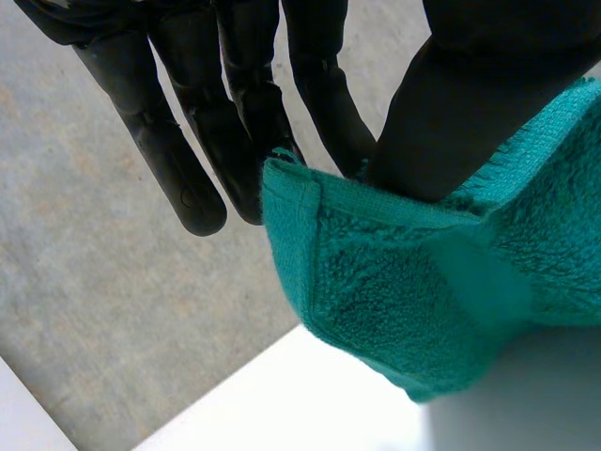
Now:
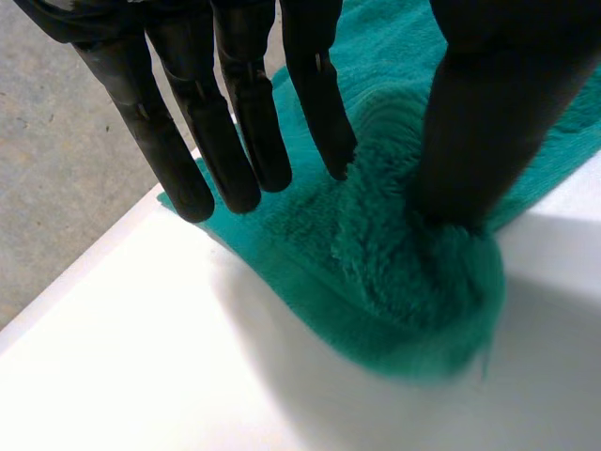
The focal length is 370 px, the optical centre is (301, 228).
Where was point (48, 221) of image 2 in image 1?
[189, 363]
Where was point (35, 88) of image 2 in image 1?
[206, 266]
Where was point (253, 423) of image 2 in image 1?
out of view
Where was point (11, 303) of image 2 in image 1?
[148, 425]
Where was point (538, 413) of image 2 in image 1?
out of view
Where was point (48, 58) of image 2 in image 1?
[220, 246]
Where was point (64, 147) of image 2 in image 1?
[214, 309]
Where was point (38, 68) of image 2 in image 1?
[212, 252]
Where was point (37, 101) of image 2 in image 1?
[205, 274]
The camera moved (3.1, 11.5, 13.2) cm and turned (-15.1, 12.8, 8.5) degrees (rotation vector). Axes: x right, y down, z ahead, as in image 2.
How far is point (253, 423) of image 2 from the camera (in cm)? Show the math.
Match in image 1: out of view, so can't triangulate
Depth by eye ≈ 22.2 cm
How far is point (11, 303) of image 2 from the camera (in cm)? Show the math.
Match in image 1: (148, 425)
Lens distortion: small
Without the rotation = (148, 425) rotated by (15.1, -12.8, -8.5) degrees = (89, 353)
Parallax in x = 89 − 11 = 78 px
Pixels from centre = 89 − 301 = -212 px
Depth = (focal length × move right − pixels from centre × move ahead) / parallax = (370 × 3.1 − (-212) × 13.2) / 78 = (1147 − (-2798.4)) / 78 = 3945.4 / 78 = 50.6 cm
